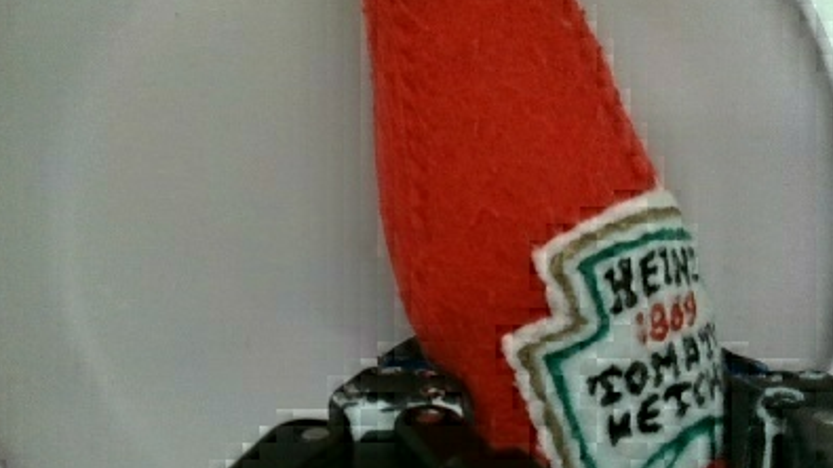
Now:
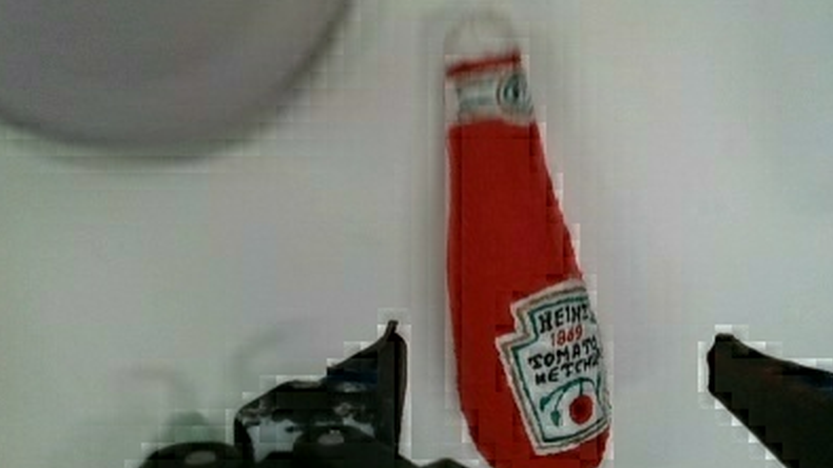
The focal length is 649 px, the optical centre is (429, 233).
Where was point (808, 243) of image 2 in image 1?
out of view
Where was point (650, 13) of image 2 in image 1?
out of view
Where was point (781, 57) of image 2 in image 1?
out of view
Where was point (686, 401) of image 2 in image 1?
out of view
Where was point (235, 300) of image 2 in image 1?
out of view
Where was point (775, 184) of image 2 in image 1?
out of view
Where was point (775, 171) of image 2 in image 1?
out of view
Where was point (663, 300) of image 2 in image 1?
out of view
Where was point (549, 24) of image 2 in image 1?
out of view
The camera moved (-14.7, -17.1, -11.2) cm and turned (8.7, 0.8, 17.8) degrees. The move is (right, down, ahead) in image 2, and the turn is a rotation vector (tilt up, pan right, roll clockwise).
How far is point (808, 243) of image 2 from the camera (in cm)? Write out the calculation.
In image 1: out of view, so can't triangulate
Estimated depth: about 29.7 cm
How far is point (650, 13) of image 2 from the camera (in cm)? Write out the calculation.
In image 1: out of view, so can't triangulate
Estimated depth: about 30.3 cm
